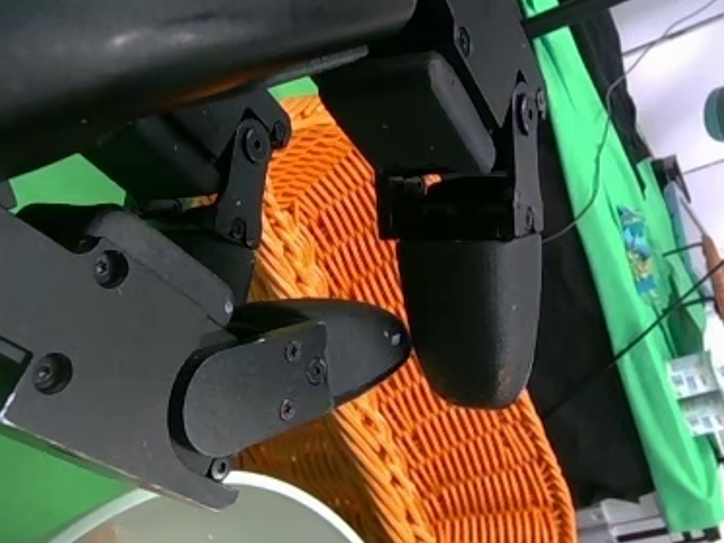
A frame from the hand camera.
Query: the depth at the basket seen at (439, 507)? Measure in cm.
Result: Roughly 46.7 centimetres from the viewpoint.
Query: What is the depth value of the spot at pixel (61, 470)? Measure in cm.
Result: Roughly 28.9 centimetres from the viewpoint.
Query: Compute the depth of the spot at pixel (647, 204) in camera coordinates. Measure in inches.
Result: 50.0 inches, roughly.
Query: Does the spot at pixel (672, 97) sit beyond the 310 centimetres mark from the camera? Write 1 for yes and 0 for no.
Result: 0
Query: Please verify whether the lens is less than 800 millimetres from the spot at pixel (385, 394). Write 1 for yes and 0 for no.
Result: 1
